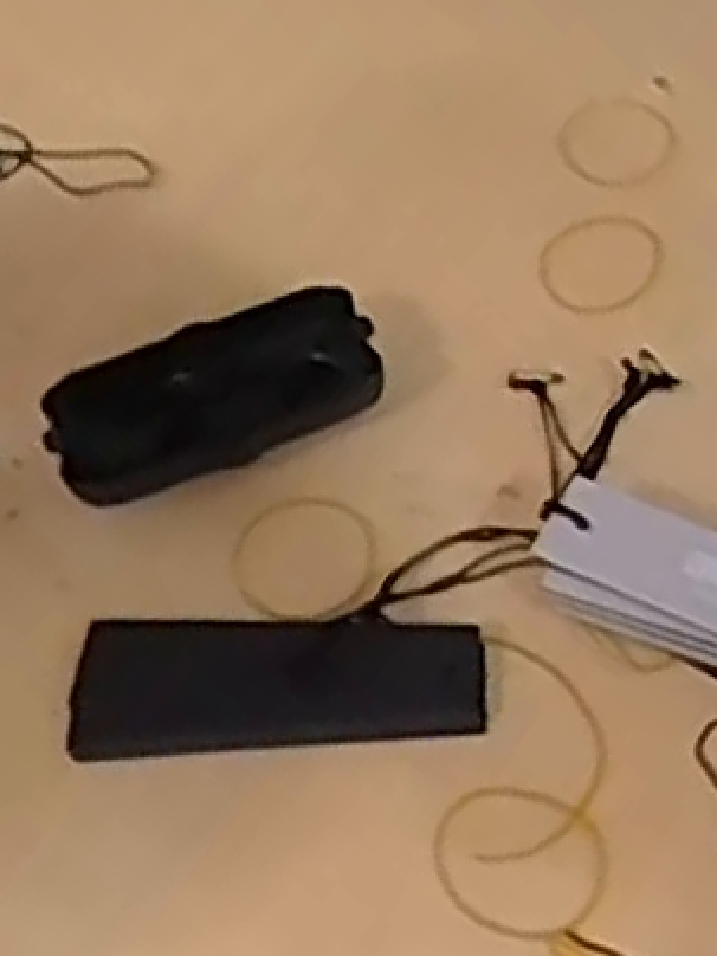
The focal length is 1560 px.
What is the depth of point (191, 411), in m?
0.53
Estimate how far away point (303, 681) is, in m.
0.47
